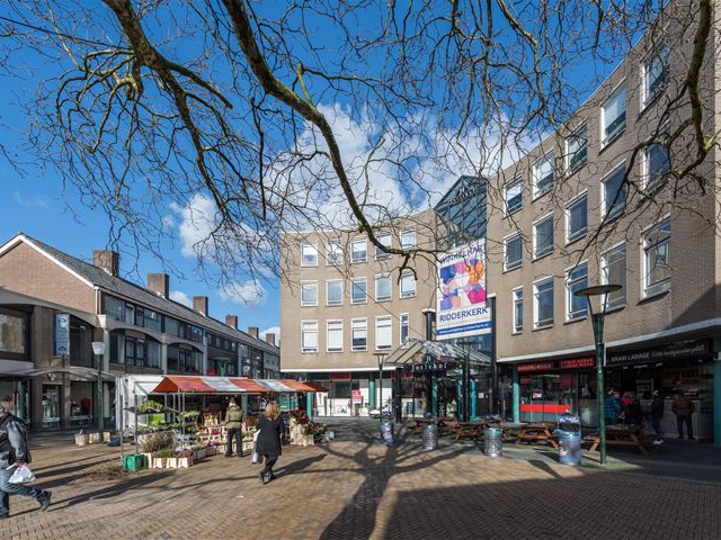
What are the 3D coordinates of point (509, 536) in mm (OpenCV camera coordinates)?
(1785, 3190, 7125)

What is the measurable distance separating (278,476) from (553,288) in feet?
51.1

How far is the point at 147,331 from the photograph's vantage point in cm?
4111

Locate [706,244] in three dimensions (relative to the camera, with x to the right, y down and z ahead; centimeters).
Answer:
(870, -64, 1507)

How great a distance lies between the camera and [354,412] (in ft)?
121

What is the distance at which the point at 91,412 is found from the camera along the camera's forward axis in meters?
33.7

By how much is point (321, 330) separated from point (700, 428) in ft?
79.6

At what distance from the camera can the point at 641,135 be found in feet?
58.2

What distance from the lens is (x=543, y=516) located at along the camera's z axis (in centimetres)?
804

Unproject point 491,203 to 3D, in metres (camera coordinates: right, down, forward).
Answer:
(1.38, -0.70, 6.26)

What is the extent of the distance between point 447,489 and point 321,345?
28074 mm

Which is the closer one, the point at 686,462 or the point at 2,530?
the point at 2,530

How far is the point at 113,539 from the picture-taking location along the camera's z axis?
7049 millimetres

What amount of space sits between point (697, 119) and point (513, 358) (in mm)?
22087

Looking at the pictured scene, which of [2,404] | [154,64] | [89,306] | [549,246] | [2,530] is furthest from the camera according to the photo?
[89,306]

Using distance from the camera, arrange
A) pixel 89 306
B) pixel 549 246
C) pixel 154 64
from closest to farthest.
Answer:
1. pixel 154 64
2. pixel 549 246
3. pixel 89 306

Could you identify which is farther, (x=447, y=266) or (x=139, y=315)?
(x=139, y=315)

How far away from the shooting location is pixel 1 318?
26.1 m

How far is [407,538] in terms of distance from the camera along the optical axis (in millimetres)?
7082

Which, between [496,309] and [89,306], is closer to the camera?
[496,309]

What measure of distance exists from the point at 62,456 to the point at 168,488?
298 inches

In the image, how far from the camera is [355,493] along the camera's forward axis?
9782 millimetres

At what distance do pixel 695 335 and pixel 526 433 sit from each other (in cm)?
527
